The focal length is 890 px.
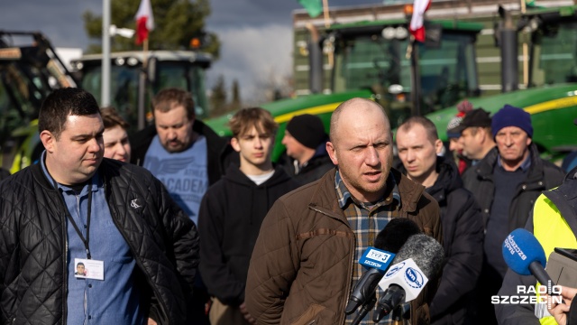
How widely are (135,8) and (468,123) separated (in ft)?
81.6

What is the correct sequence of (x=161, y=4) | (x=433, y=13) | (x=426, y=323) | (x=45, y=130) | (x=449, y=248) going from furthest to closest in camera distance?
(x=161, y=4)
(x=433, y=13)
(x=449, y=248)
(x=45, y=130)
(x=426, y=323)

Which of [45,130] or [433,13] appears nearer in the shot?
[45,130]

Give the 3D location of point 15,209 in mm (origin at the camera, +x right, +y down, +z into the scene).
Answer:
(-1299, 225, 4262)

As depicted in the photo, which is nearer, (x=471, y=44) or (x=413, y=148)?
(x=413, y=148)

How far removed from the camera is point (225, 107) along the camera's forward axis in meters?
40.7

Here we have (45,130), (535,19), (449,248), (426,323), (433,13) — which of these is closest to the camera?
(426,323)

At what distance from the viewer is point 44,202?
4289 millimetres

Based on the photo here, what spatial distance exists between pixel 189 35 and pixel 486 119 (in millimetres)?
25458

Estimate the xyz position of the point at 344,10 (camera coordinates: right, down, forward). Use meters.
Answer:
(1.73, -4.66, 27.47)

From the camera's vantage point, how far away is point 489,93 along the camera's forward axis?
16297mm

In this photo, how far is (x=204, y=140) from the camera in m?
6.61

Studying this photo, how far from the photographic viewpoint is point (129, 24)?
31.3m

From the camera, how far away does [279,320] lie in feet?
13.0

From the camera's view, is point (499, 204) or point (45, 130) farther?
point (499, 204)

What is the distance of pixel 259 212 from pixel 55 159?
185cm

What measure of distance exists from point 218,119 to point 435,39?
3209mm

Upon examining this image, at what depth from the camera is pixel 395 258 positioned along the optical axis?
3270mm

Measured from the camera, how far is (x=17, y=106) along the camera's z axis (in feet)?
56.0

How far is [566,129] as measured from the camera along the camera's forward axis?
1025cm

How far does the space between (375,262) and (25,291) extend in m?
1.86

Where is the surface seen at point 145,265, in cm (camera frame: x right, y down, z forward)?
(-70, 51, 439)

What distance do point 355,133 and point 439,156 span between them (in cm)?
245
